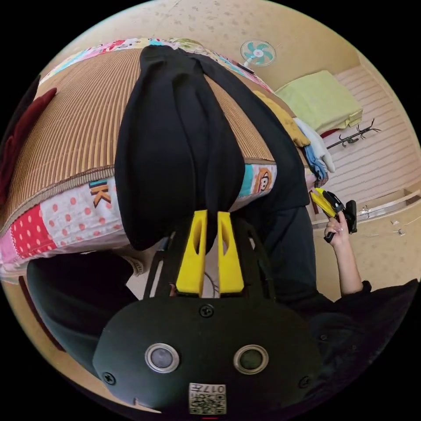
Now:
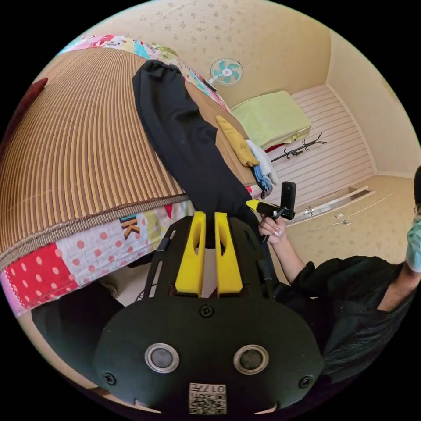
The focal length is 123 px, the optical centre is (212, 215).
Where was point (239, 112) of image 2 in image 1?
[284, 94]
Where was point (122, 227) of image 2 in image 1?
[91, 193]
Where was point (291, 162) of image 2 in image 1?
[348, 151]
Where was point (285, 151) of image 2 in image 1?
[340, 137]
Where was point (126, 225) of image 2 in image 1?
[95, 191]
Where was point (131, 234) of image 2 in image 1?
[101, 202]
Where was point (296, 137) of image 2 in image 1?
[350, 122]
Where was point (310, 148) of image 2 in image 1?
[365, 136]
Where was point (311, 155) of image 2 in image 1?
[367, 144]
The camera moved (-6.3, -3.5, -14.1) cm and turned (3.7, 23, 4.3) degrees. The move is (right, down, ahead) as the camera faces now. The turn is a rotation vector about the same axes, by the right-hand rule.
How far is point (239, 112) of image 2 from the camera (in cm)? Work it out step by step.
In image 1: (284, 94)
Lens distortion: too large to triangulate
Depth by eye ≈ 202.4 cm
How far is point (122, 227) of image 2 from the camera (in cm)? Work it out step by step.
In image 1: (91, 193)
Lens distortion: too large to triangulate
Depth by eye ≈ 19.4 cm
